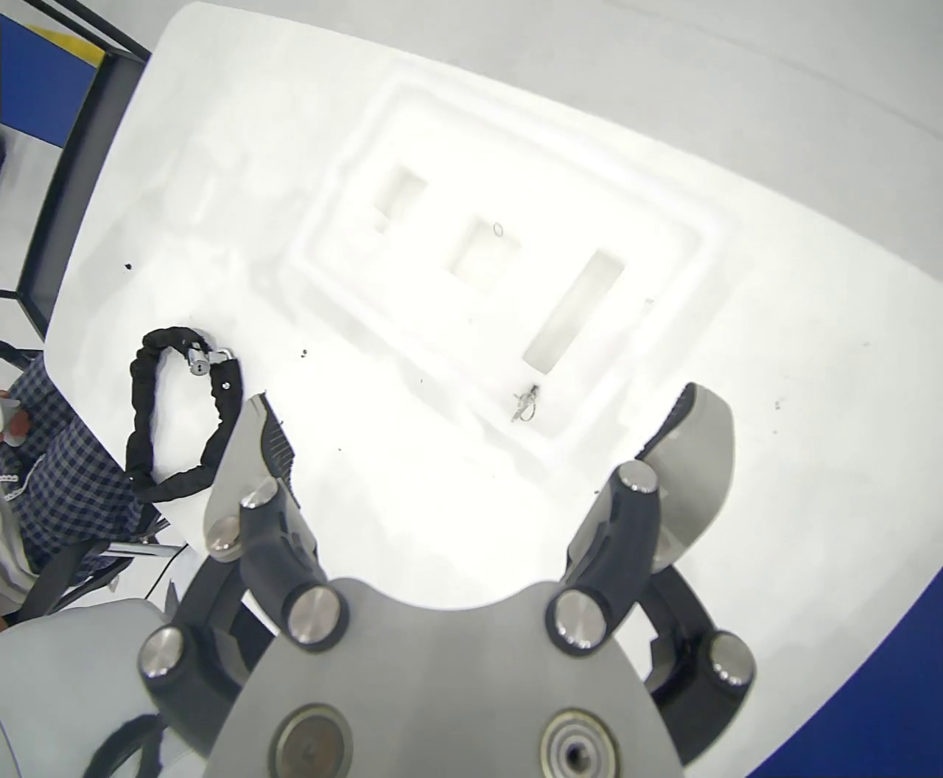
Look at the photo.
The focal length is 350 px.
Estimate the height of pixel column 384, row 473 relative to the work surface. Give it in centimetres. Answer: 0.0
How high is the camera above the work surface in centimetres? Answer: 29.8
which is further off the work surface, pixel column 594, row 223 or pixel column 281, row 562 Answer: pixel column 281, row 562
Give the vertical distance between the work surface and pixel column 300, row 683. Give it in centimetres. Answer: 25.8
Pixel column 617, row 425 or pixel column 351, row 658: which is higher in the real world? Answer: pixel column 351, row 658
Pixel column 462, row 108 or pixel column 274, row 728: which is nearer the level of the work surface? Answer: pixel column 462, row 108
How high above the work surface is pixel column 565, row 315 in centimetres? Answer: 2.9
